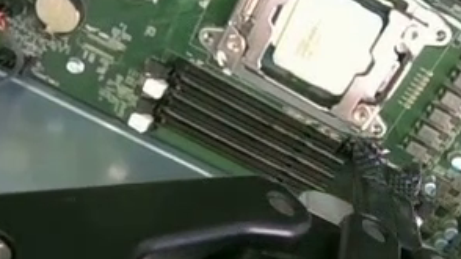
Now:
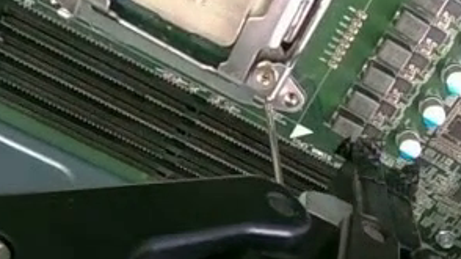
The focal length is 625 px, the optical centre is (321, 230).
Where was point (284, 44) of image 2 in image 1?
[377, 93]
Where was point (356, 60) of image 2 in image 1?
[423, 103]
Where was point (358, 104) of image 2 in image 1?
[424, 133]
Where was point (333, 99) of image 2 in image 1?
[405, 129]
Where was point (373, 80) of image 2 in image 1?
[436, 117]
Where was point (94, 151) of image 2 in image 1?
[232, 164]
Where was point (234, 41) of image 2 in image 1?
[344, 91]
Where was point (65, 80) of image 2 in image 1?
[218, 115]
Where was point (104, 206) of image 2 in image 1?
on the gripper
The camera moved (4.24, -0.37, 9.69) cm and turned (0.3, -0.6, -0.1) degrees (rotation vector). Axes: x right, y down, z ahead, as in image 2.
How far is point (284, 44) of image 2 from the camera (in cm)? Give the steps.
Match in image 1: (377, 93)
Lens distortion: small
With the camera's turn undone = (377, 93) rotated by (-0.3, 0.6, 0.1) degrees = (384, 96)
Parallax in x = 384 - 284 = 100 px
Pixels from centre = 384 - 321 = 63 px
Depth = (focal length * move right - pixels from centre * move ahead) / parallax = (625 * 4.24 - 63 * 9.69) / 100 = (2650 - 610.47) / 100 = 2039.53 / 100 = 20.4 cm
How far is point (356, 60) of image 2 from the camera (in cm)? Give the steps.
Match in image 1: (423, 103)
Lens distortion: small
With the camera's turn undone = (423, 103) rotated by (-0.3, 0.6, 0.1) degrees = (430, 106)
Parallax in x = 430 - 356 = 74 px
Pixels from centre = 430 - 321 = 109 px
Depth = (focal length * move right - pixels from centre * move ahead) / parallax = (625 * 4.24 - 109 * 9.69) / 74 = (2650 - 1056.21) / 74 = 1593.79 / 74 = 21.5 cm
